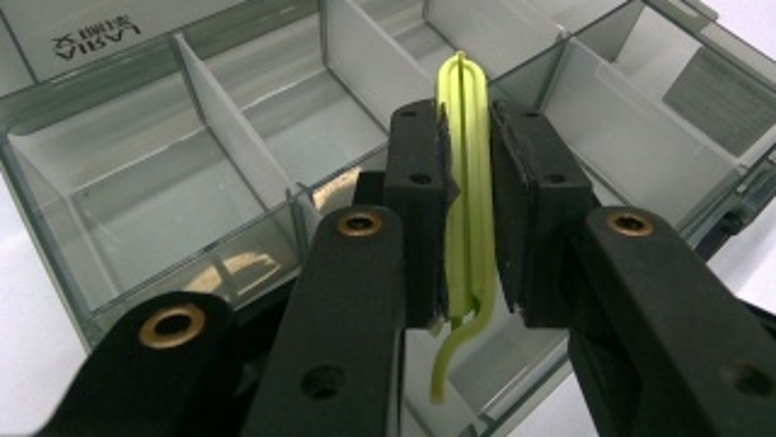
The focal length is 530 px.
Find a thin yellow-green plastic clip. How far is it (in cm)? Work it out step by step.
Pixel: (461, 103)
Opposite edges: (462, 344), (469, 62)
Span in pixels = √((469 − 462)² + (344 − 62)²) = 282 px
Real span ≈ 5.0 cm
Distance = focal length × real span / span in pixels = 530 × 5.0 / 282 = 9.4 cm
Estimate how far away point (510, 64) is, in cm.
19.3
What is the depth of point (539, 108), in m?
0.19
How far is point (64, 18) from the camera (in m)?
0.20
